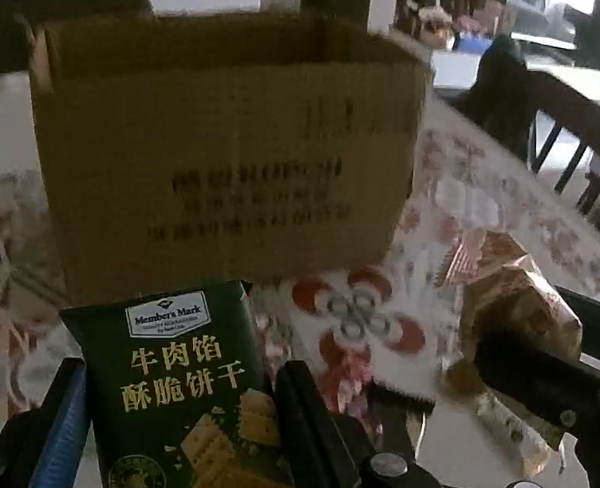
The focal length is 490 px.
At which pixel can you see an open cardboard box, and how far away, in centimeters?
(230, 152), 25.7 centimeters

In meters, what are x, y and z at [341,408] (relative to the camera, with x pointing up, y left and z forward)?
(-0.086, -0.024, 0.250)

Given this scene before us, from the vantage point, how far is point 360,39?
0.35 metres

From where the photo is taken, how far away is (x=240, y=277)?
0.32 meters

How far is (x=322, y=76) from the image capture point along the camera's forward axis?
250mm

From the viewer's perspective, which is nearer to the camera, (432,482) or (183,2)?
(432,482)

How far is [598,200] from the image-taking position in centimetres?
61.3

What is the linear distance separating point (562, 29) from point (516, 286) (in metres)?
3.72

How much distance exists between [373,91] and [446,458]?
208 millimetres

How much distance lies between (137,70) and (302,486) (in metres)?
0.33

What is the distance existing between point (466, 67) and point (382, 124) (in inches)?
95.44

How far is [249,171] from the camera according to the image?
0.883 ft

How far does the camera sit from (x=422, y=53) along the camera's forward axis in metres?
2.28

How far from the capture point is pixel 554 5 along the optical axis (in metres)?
2.78

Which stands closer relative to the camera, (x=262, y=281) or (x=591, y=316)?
(x=591, y=316)

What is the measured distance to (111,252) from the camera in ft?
0.88

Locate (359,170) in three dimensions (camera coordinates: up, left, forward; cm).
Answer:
(4.5, -3.8, 30.1)

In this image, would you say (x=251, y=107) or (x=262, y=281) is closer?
(x=251, y=107)
